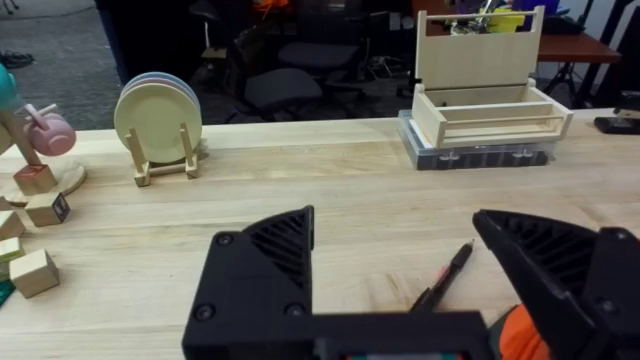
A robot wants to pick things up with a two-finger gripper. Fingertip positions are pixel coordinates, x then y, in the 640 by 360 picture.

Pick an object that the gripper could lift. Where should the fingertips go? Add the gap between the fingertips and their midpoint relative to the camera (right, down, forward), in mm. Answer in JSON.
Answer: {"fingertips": [[17, 213], [82, 203]], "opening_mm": 76, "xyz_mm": [-340, 32, 464]}

